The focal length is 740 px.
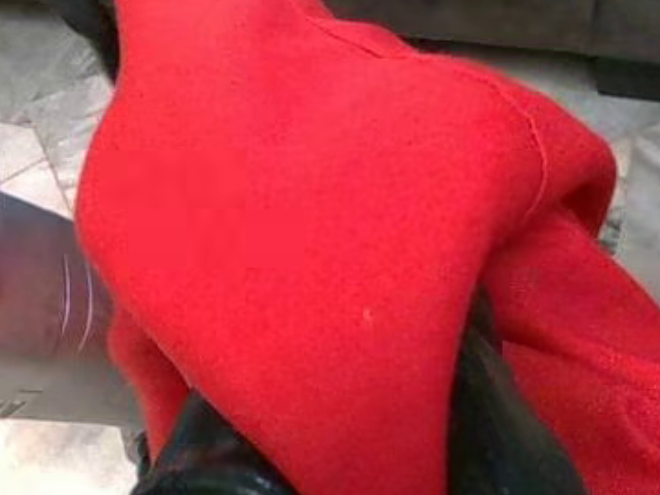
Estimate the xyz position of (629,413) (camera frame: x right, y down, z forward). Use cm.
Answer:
(3.6, 2.0, 9.6)

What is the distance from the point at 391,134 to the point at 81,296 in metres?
0.258

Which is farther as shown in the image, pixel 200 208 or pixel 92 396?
pixel 92 396

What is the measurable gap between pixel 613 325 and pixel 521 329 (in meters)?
0.018

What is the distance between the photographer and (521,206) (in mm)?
76

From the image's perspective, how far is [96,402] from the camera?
33.2 centimetres

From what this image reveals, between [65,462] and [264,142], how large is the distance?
86.4 centimetres

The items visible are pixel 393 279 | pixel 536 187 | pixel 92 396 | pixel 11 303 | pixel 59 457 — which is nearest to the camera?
pixel 393 279

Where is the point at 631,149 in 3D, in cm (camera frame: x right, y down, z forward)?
(38.0, -12.6, 98.9)

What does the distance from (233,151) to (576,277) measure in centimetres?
5.8

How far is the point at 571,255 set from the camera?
0.358 ft

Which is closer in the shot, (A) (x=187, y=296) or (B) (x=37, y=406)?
(A) (x=187, y=296)

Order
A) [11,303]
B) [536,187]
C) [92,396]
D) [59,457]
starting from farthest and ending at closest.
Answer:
[59,457]
[92,396]
[11,303]
[536,187]

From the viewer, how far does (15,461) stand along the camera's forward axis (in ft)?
2.773

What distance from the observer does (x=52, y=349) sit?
29.3 centimetres

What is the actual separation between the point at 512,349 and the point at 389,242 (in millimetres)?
48

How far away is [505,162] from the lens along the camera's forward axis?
71mm

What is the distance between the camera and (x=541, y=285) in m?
0.106

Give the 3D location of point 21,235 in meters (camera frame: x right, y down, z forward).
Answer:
(-0.123, -0.005, 0.282)

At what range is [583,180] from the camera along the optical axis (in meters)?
0.109

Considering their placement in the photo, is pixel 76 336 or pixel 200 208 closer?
pixel 200 208

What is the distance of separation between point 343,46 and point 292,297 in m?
0.050

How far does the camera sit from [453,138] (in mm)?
69
